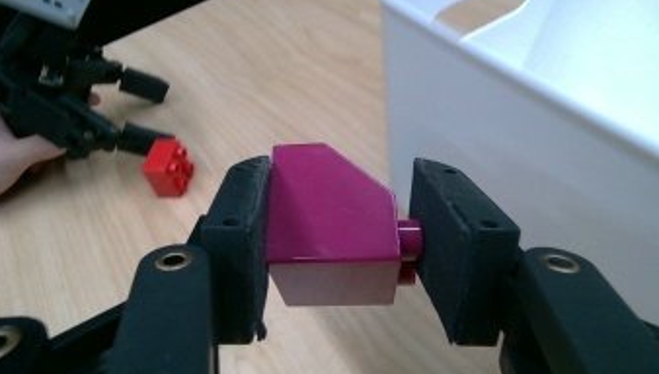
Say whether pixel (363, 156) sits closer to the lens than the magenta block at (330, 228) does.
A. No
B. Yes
A
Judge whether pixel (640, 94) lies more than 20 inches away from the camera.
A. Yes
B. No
B
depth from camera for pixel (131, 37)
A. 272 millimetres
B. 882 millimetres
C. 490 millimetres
C
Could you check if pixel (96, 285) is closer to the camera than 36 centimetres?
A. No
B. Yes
B
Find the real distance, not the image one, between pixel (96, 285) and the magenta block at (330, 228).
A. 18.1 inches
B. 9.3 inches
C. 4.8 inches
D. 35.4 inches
B
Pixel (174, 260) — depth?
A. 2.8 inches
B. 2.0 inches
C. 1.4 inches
A
